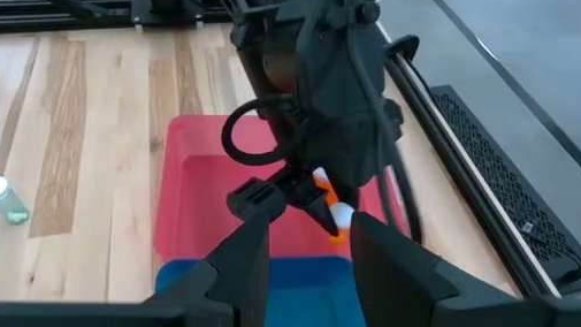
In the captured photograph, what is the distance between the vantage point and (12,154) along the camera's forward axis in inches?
19.43

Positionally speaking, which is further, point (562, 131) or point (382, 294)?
point (562, 131)

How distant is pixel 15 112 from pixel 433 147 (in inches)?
25.41

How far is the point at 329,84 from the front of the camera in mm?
239

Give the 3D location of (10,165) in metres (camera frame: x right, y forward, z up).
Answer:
(-0.381, 0.482, -0.002)

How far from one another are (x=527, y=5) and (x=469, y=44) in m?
0.910

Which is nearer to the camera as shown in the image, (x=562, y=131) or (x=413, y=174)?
(x=413, y=174)

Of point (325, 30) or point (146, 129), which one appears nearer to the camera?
point (325, 30)

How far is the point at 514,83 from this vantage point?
2357 millimetres

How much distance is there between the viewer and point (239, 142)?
0.519 metres

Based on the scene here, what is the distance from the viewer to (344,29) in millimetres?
230

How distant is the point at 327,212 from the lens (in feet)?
1.155

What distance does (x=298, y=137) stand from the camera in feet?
0.980

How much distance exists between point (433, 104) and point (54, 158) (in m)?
0.590

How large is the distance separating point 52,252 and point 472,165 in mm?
546

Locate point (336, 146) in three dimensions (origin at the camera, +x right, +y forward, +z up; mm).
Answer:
(35, 289, 13)

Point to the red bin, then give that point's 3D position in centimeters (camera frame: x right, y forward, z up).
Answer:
[197,180], at (-12.6, 49.4, -2.3)

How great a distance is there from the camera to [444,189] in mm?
523
